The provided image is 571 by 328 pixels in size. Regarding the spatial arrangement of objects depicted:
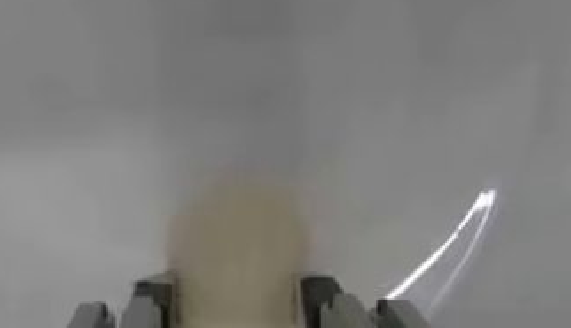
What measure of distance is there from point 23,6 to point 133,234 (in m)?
0.105

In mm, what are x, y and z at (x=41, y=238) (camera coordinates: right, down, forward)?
(-102, 31, 233)

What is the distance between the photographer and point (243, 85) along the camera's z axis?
254 mm

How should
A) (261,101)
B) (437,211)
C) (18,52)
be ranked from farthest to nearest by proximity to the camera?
(437,211) → (261,101) → (18,52)

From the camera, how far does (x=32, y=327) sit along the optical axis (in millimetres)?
235

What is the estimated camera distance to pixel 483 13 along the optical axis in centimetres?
28.5

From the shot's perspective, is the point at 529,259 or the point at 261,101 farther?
the point at 529,259

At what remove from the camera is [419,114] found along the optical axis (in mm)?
280

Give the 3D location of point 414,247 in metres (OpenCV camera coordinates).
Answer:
(0.060, 0.039, 0.288)

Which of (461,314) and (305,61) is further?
(461,314)

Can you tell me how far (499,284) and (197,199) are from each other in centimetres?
16.6

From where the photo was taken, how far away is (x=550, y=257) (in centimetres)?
32.6

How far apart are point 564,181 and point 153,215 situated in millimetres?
214

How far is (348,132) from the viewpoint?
27.0 cm

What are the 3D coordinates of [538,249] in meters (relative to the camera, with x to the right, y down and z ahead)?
(0.129, 0.044, 0.321)

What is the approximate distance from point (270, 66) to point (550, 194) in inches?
6.52

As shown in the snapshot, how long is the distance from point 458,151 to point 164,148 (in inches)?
5.48

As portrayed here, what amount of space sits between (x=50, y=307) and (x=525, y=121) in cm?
23.9

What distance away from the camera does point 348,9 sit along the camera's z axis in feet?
0.868

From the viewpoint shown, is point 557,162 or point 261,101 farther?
point 557,162

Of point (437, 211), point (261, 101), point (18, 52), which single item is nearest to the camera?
point (18, 52)

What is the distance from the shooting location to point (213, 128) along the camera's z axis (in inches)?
9.89

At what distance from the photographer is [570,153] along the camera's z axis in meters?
0.321
